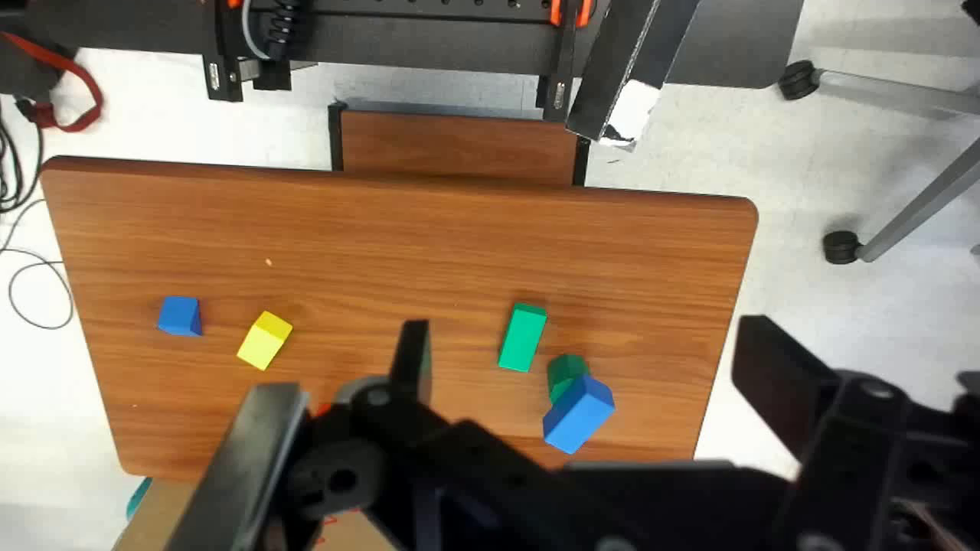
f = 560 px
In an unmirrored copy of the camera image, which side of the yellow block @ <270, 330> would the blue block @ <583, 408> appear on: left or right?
right

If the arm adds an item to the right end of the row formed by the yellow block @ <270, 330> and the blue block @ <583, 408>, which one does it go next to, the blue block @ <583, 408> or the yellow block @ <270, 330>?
the blue block

